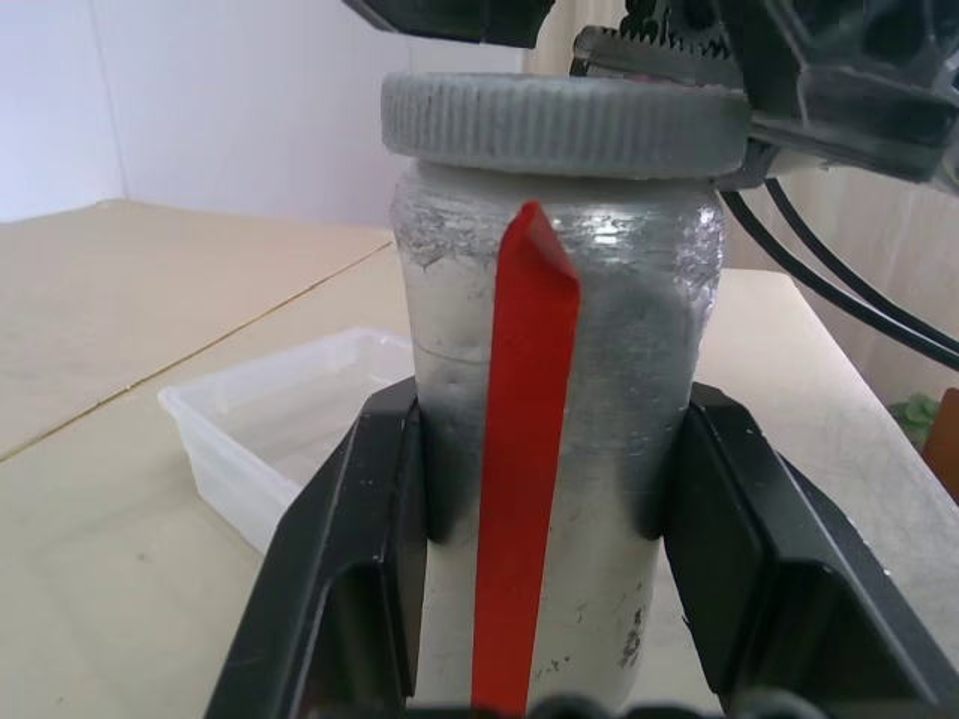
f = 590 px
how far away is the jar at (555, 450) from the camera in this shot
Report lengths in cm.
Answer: Close to 7.0 cm.
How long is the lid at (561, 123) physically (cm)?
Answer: I'd guess 4.3 cm.
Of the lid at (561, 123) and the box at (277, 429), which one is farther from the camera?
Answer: The box is further.
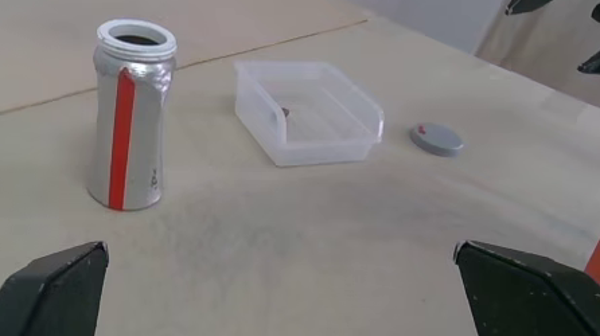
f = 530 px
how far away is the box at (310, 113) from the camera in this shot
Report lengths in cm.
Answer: Close to 49.3 cm.
